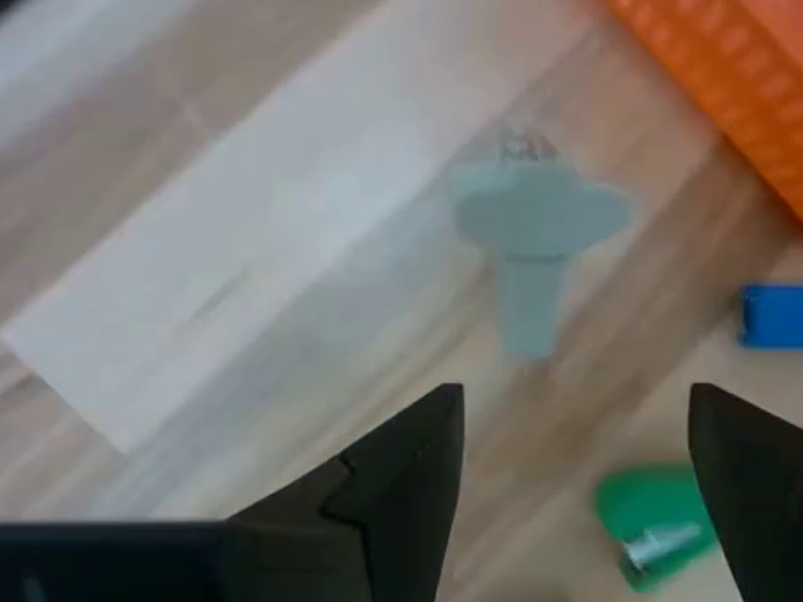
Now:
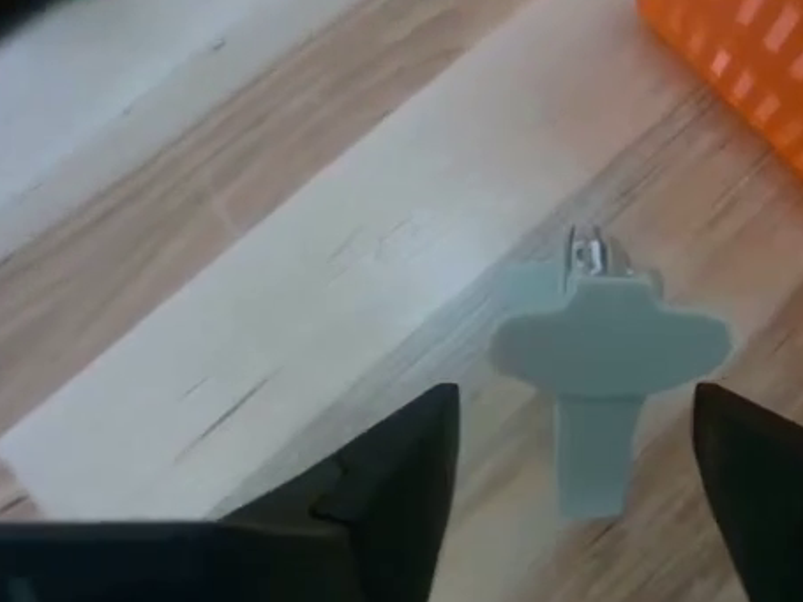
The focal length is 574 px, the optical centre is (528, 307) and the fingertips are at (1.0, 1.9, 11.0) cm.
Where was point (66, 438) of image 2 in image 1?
[66, 326]
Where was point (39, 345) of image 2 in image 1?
[30, 243]
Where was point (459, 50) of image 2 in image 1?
out of view
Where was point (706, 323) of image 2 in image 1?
[617, 199]
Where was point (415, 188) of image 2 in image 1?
[371, 99]
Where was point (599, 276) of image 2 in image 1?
[536, 162]
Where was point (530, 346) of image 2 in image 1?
[481, 219]
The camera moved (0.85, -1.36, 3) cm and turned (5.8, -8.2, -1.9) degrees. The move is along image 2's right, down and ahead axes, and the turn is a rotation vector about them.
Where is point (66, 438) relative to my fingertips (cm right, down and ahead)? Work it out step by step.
In image 1: (66, 326)
Lens distortion: small
With the camera's turn undone = (66, 326) rotated by (-5.8, 8.2, 1.9) degrees = (184, 367)
Shift in x = 184 − 66 = 118 px
Pixels from centre = 184 − 528 = -344 px
Depth = (focal length × move right − pixels from centre × move ahead) ÷ shift = (574 × 0.85 − (-344) × 3) ÷ 118 = (487.9 − (-1032)) ÷ 118 = 1519.9 ÷ 118 = 12.9 cm
Right of the camera = (x − centre x) × depth ÷ focal length = (66 − 528) × 12.9 ÷ 574 = -10.4 cm
Down from the camera = (y − centre y) × depth ÷ focal length = (438 − 307) × 12.9 ÷ 574 = 2.9 cm
From the fingertips = (right, down, depth) − fingertips = (-10.4, 2.9, 12.9) − (1.0, 1.9, 11.0) = (-11.4, 1.0, 1.9) cm
Would closing now pinch that exact spot? no
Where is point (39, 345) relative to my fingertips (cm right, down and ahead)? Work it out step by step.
In image 1: (30, 243)
Lens distortion: small
With the camera's turn undone = (30, 243) rotated by (-5.8, 8.2, 1.9) degrees = (163, 292)
Shift in x = 163 − 39 = 124 px
Pixels from centre = 163 − 528 = -365 px
Depth = (focal length × move right − pixels from centre × move ahead) ÷ shift = (574 × 0.85 − (-365) × 3) ÷ 124 = (487.9 − (-1095)) ÷ 124 = 1582.9 ÷ 124 = 12.8 cm
Right of the camera ≈ -11.1 cm
Down from the camera ≈ 0.8 cm
From the fingertips = (right, down, depth) − fingertips = (-11.1, 0.8, 12.8) − (1.0, 1.9, 11.0) = (-12.1, -1.1, 1.8) cm
Would closing now pinch that exact spot? no
